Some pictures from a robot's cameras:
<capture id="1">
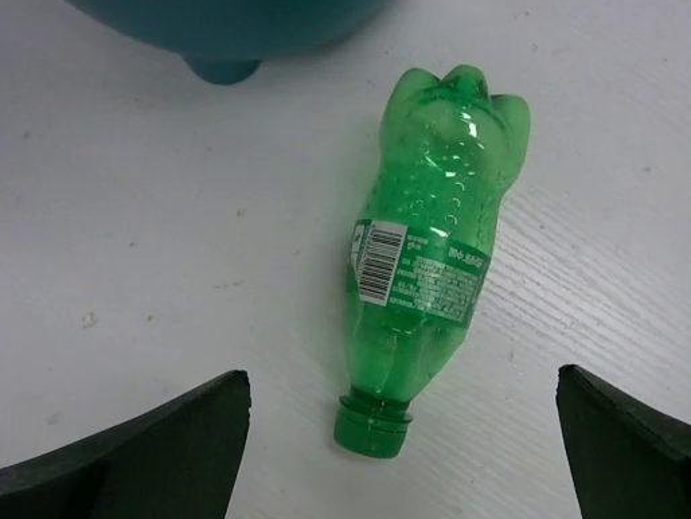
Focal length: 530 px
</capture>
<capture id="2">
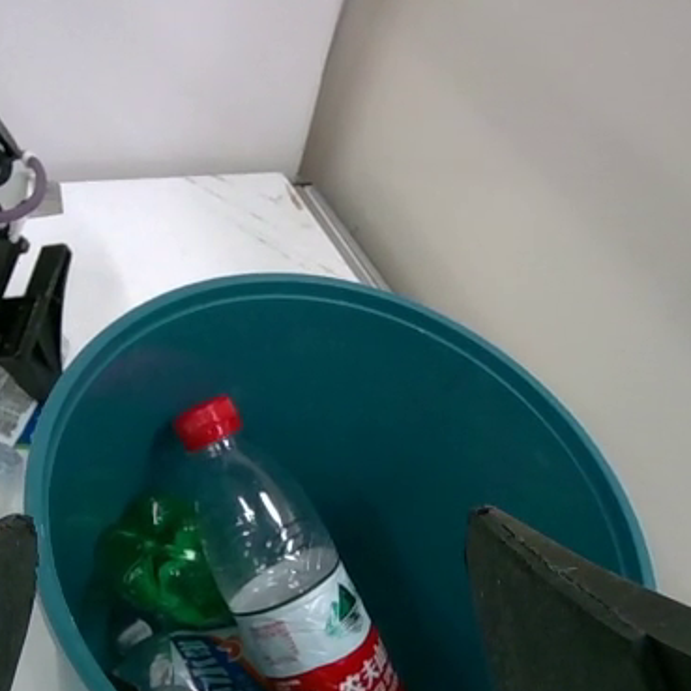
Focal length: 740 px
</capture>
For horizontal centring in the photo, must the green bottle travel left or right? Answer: Right.
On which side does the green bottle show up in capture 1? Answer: Right.
